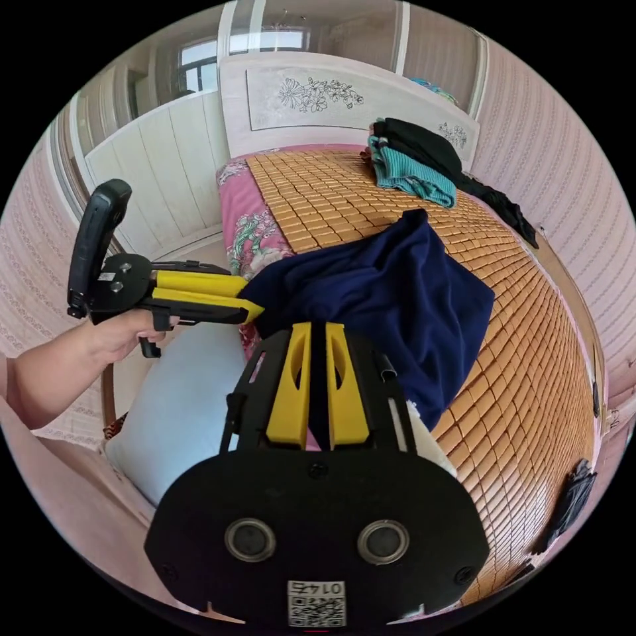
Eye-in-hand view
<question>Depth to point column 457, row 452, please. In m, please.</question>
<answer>The depth is 0.14 metres.</answer>
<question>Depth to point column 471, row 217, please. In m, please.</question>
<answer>The depth is 0.42 metres.</answer>
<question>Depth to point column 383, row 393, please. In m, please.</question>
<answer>The depth is 0.07 metres.</answer>
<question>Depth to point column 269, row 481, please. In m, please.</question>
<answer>The depth is 0.04 metres.</answer>
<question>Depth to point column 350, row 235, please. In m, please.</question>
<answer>The depth is 0.29 metres.</answer>
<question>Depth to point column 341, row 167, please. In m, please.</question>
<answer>The depth is 0.49 metres.</answer>
